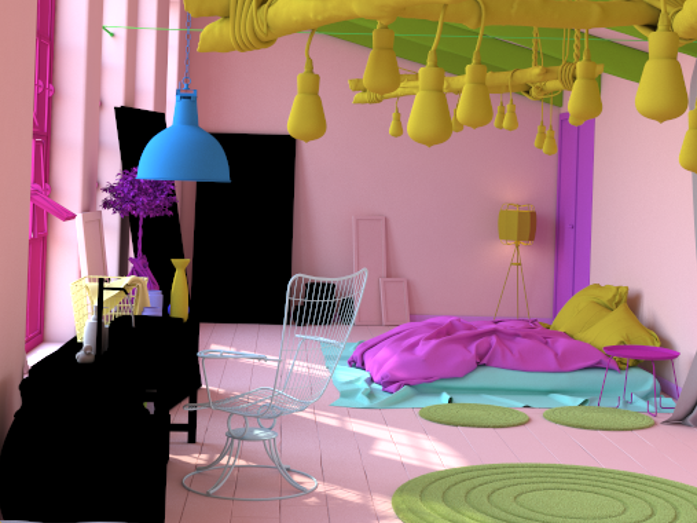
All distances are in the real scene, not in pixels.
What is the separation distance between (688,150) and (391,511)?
11.9 feet

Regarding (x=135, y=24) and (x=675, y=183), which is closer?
(x=135, y=24)

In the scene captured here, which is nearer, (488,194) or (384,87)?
(384,87)

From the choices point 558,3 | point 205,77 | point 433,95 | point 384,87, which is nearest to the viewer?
point 433,95

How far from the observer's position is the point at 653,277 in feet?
35.5

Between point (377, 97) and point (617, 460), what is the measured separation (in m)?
2.98

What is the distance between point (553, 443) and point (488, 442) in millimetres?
440

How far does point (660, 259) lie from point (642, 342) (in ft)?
2.64

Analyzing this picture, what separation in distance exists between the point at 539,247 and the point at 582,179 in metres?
1.42

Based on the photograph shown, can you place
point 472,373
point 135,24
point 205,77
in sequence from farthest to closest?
point 205,77
point 472,373
point 135,24

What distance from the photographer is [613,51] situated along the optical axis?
1085 cm

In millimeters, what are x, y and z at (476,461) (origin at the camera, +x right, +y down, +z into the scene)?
(795, 1236, 7685)

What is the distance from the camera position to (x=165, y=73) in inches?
467

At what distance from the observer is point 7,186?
524 cm

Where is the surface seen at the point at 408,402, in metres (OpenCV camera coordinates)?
(0.47, 1.09, 9.58)

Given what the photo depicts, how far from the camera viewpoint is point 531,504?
21.5ft

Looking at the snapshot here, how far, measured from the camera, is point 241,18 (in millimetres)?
3172

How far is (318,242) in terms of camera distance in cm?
1453

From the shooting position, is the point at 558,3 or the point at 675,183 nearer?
the point at 558,3

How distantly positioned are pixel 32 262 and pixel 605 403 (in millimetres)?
4925

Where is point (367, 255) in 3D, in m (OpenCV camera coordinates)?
(0.23, -0.08, 14.41)

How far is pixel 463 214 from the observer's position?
47.9 feet

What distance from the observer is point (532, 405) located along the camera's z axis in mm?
9649
